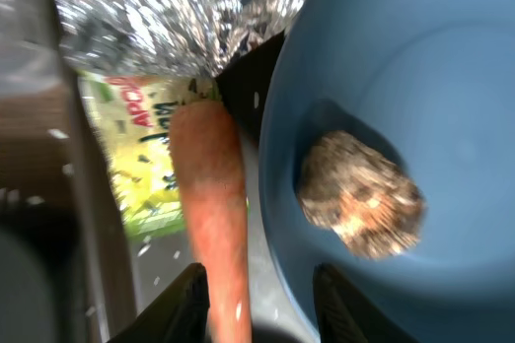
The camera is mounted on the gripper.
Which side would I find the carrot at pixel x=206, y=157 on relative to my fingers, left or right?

Left.

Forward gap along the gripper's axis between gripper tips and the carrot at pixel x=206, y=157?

About 3.8 centimetres.

